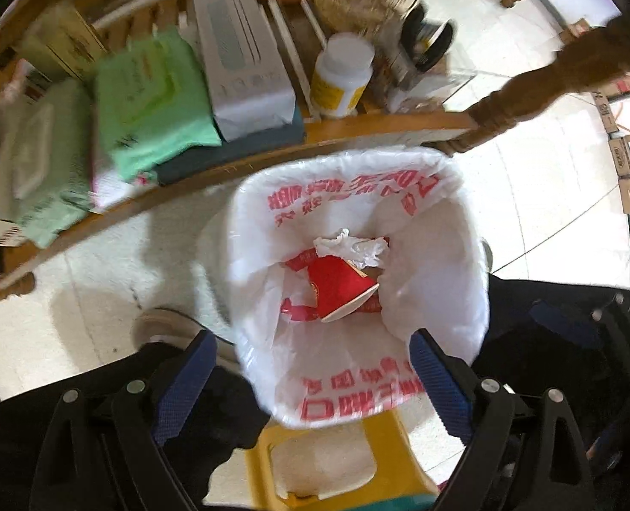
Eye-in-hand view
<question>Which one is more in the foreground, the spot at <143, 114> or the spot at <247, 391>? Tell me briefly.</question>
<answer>It looks like the spot at <143, 114> is nearer.</answer>
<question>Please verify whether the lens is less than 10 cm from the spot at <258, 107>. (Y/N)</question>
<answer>N</answer>
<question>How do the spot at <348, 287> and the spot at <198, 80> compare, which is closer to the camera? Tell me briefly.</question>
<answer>The spot at <198, 80> is nearer.</answer>
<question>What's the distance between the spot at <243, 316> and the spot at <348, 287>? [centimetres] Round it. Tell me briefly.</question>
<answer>It comes to 20 cm.</answer>
